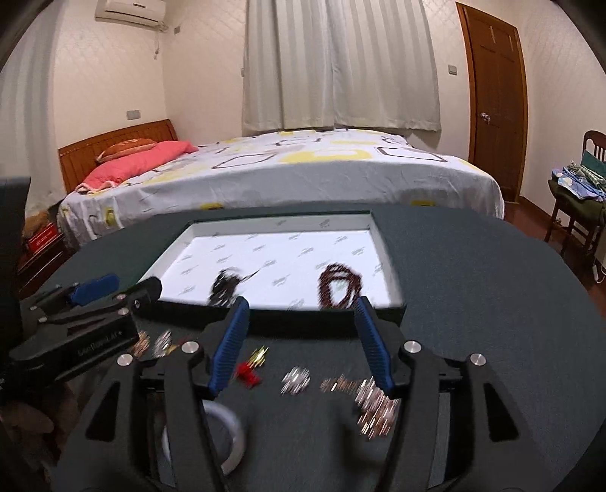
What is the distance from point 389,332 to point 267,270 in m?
0.236

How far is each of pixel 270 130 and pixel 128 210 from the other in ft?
4.648

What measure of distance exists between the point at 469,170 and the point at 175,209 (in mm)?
867

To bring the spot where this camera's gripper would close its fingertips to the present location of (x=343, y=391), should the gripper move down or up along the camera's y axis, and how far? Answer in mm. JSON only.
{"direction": "down", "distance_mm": 81}

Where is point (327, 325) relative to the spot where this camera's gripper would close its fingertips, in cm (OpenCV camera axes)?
(2.2, 3.7, 7.4)

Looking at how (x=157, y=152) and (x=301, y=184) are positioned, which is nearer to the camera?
(x=301, y=184)

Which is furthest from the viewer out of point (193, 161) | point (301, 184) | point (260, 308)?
point (193, 161)

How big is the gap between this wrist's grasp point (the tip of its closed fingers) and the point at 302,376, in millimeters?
81

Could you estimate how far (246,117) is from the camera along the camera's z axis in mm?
1753

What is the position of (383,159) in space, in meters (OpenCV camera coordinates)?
(0.206, -0.215, 0.538)

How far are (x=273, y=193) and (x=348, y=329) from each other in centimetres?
44.9

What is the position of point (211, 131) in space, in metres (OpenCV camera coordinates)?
(-0.854, -1.061, 1.889)

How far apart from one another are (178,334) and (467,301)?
33.1 cm

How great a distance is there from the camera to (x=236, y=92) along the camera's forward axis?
66.38 inches

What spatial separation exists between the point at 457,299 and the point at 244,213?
0.471m

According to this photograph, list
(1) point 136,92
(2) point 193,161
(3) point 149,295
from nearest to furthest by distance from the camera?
1. (3) point 149,295
2. (2) point 193,161
3. (1) point 136,92

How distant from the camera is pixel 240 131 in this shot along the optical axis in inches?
73.56

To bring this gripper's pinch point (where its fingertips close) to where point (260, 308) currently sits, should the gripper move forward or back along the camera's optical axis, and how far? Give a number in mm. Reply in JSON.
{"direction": "forward", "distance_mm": 70}

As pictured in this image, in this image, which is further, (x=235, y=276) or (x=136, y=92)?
(x=136, y=92)

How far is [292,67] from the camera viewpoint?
56.94 inches

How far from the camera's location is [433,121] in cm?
150.1

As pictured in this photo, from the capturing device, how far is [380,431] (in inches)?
4.70

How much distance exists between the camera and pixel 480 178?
0.469 meters

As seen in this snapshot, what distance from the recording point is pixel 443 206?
20.35 inches

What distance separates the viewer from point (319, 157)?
60.4 cm

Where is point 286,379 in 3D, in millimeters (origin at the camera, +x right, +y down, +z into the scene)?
(-13, 111, 170)
